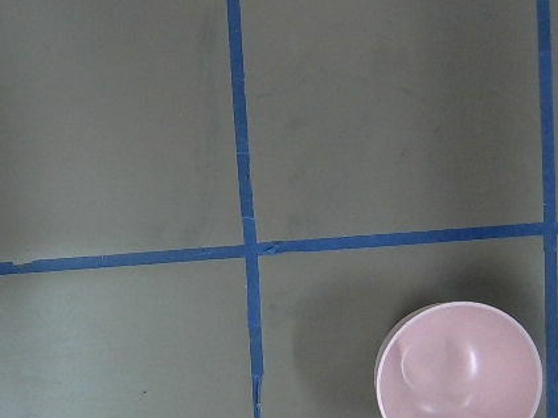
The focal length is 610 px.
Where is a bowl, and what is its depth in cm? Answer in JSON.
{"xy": [458, 372], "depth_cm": 48.9}
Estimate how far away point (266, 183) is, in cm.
48.2
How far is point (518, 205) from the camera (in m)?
0.481
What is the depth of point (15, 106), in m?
0.479
